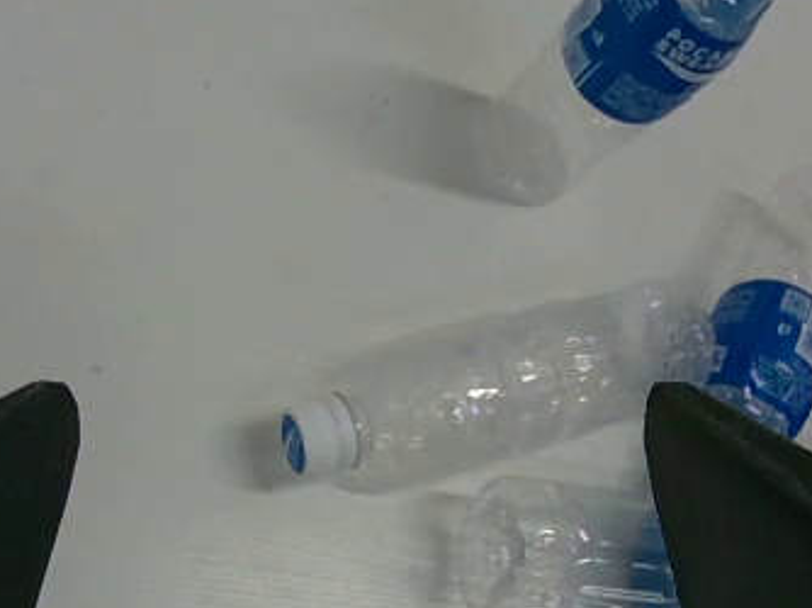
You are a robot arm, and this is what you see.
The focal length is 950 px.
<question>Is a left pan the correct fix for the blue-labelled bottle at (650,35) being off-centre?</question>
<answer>no</answer>
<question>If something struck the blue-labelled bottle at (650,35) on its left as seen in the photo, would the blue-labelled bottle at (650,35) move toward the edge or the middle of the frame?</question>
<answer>the edge</answer>
